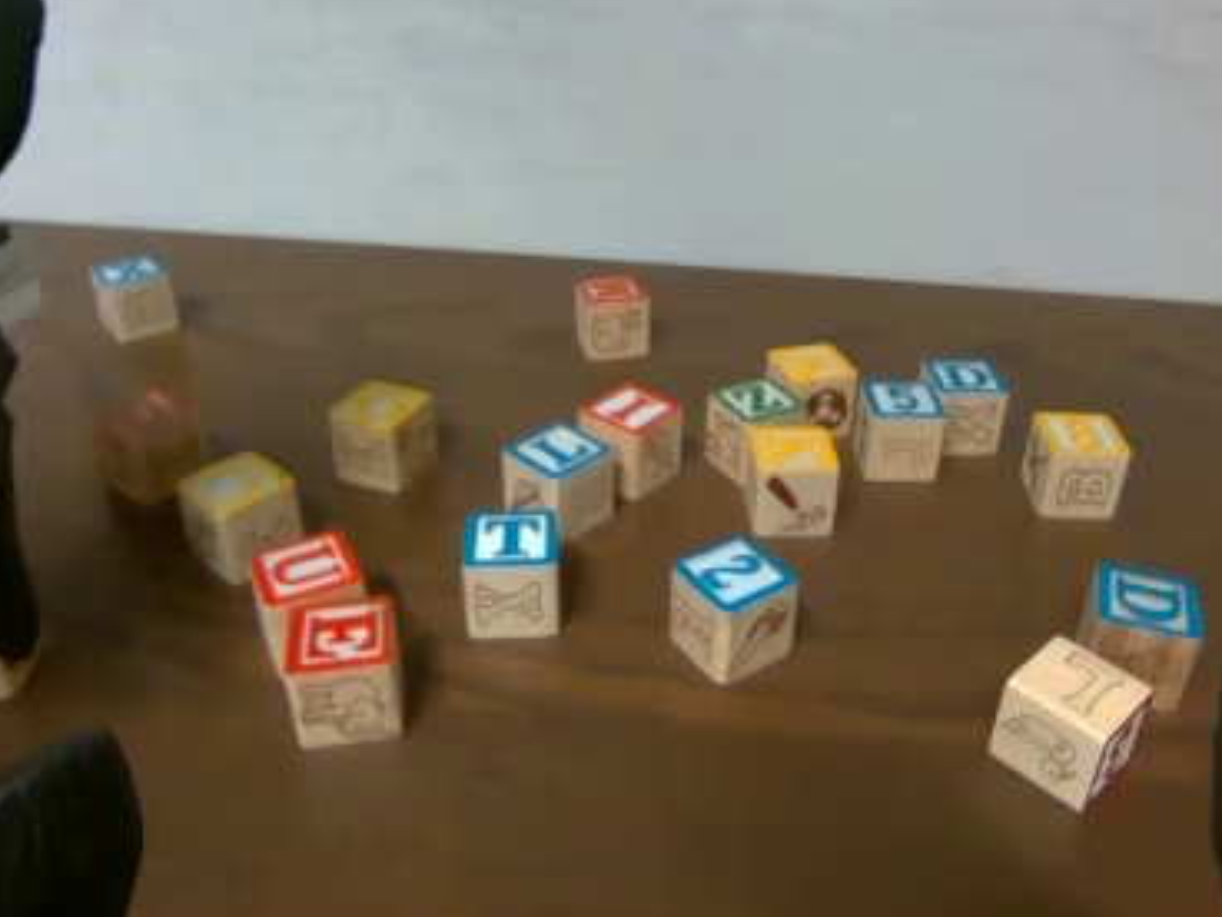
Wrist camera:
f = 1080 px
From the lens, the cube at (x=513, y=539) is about 348 mm away.
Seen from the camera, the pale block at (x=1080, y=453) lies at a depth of 408 mm.
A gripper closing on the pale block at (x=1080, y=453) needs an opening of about 37 mm.
